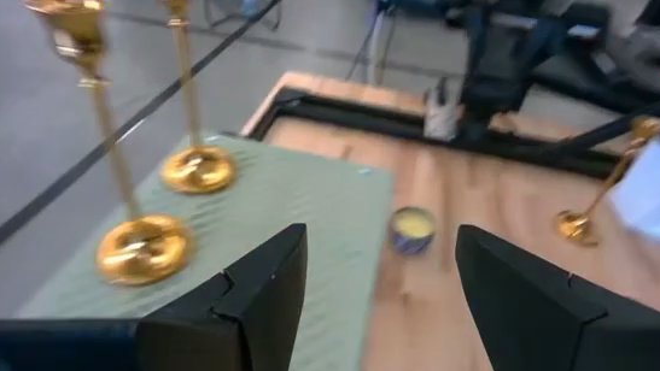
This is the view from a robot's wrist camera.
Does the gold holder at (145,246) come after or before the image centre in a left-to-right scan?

Before

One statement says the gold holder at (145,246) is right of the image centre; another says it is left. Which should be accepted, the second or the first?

The second

